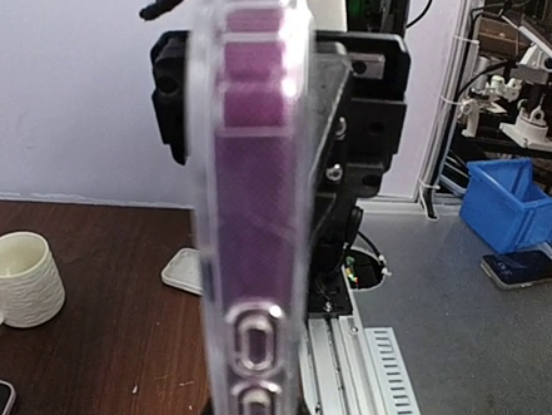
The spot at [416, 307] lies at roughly 0.561 metres from the camera.
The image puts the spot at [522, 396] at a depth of 0.431 metres.
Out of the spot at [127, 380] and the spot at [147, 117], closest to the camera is the spot at [127, 380].
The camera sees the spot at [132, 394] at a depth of 0.406 metres.
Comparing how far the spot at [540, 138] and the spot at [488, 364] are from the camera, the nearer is the spot at [488, 364].
